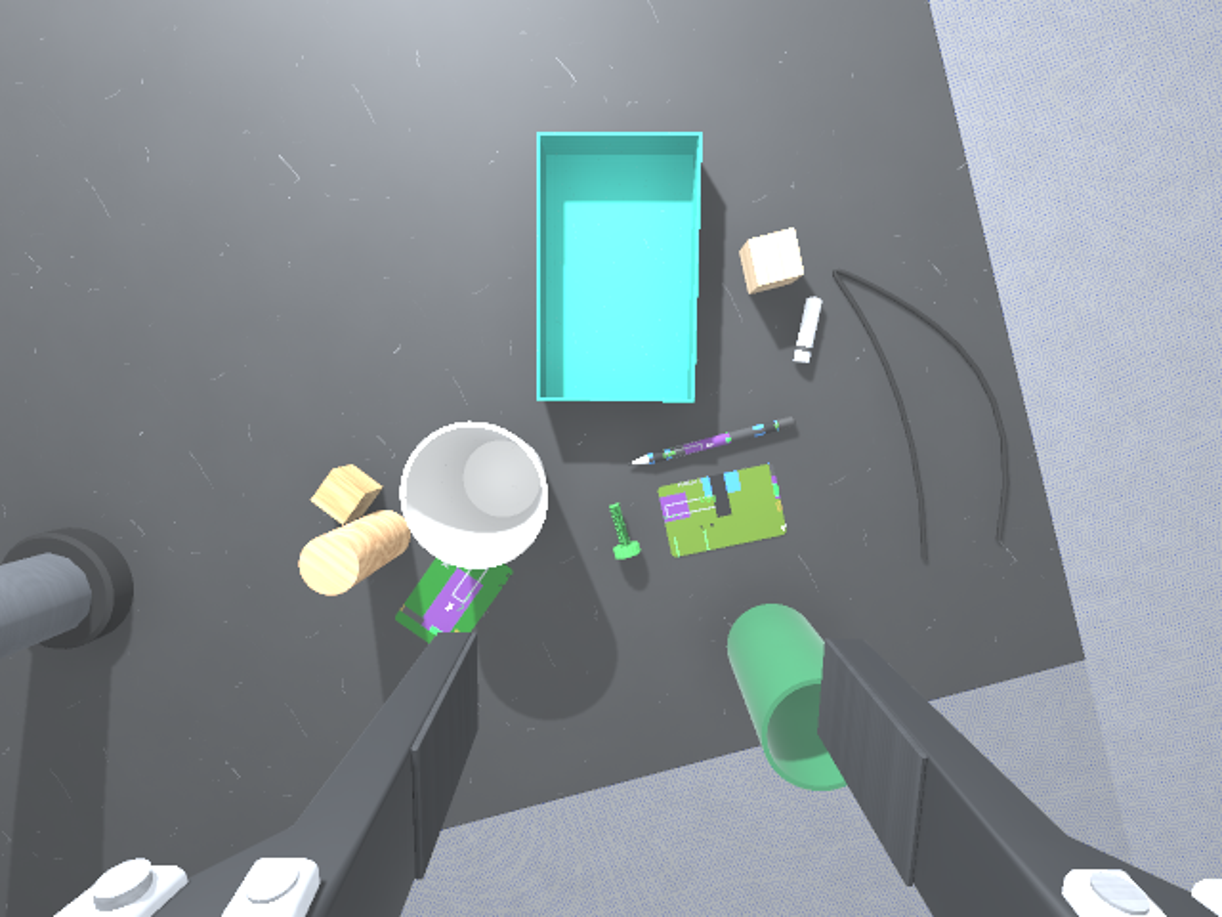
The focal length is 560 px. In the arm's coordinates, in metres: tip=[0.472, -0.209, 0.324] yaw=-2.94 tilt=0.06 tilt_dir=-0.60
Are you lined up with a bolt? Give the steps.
Bolt: at (623, 535)
Spot straight below the gripper: (636, 481)
Error right in the picture ≈ -0.009 m
Error up in the picture ≈ -0.038 m
Picture right, in the arm's axes = (cos(yaw), sin(yaw)) = (cos(-2.94), sin(-2.94)) = (-0.980, -0.200)
Picture up, in the arm's axes = (-sin(yaw), cos(yaw)) = (0.200, -0.980)
Move = error right × picture right + error up × picture up = -0.009 × (-0.980, -0.200) + (-0.038) × (0.200, -0.980) = (0.001, 0.039) m
Target = tip + move = (0.472, -0.209) + (0.001, 0.039) = (0.473, -0.170) m
Distance to move = √(0.001² + 0.039²) = 0.039 m
Lined up (within 0.02 m)? 0.039 ≥ 0.02, so no
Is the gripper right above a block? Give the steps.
Block: at (772, 260)
Spot straight below the gripper: (636, 481)
Error right in the picture ≈ 0.083 m
Error up in the picture ≈ 0.152 m
Picture right, in the arm's axes = (cos(yaw), sin(yaw)) = (cos(-2.94), sin(-2.94)) = (-0.980, -0.200)
Picture up, in the arm's axes = (-sin(yaw), cos(yaw)) = (0.200, -0.980)
Move = error right × picture right + error up × picture up = 0.083 × (-0.980, -0.200) + 0.152 × (0.200, -0.980) = (-0.051, -0.166) m
Target = tip + move = (0.472, -0.209) + (-0.051, -0.166) = (0.421, -0.375) m
Distance to move = √((-0.051)² + (-0.166)²) = 0.174 m
Lined up (within 0.02 m)? 0.174 ≥ 0.02, so no
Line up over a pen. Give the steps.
Pen: at (716, 440)
Spot straight below the gripper: (636, 481)
Error right in the picture ≈ 0.057 m
Error up in the picture ≈ 0.032 m
Picture right, in the arm's axes = (cos(yaw), sin(yaw)) = (cos(-2.94), sin(-2.94)) = (-0.980, -0.200)
Picture up, in the arm's axes = (-sin(yaw), cos(yaw)) = (0.200, -0.980)
Move = error right × picture right + error up × picture up = 0.057 × (-0.980, -0.200) + 0.032 × (0.200, -0.980) = (-0.049, -0.043) m
Target = tip + move = (0.472, -0.209) + (-0.049, -0.043) = (0.423, -0.252) m
Distance to move = √((-0.049)² + (-0.043)²) = 0.065 m
Lined up to begin with (within 0.02 m)? 0.065 ≥ 0.02, so no
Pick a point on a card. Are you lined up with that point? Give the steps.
Card: at (722, 511)
Spot straight below the gripper: (636, 481)
Error right in the picture ≈ 0.063 m
Error up in the picture ≈ -0.020 m
Picture right, in the arm's axes = (cos(yaw), sin(yaw)) = (cos(-2.94), sin(-2.94)) = (-0.980, -0.200)
Picture up, in the arm's axes = (-sin(yaw), cos(yaw)) = (0.200, -0.980)
Move = error right × picture right + error up × picture up = 0.063 × (-0.980, -0.200) + (-0.020) × (0.200, -0.980) = (-0.066, 0.007) m
Target = tip + move = (0.472, -0.209) + (-0.066, 0.007) = (0.406, -0.202) m
Distance to move = √((-0.066)² + 0.007²) = 0.066 m
Lined up (within 0.02 m)? 0.066 ≥ 0.02, so no
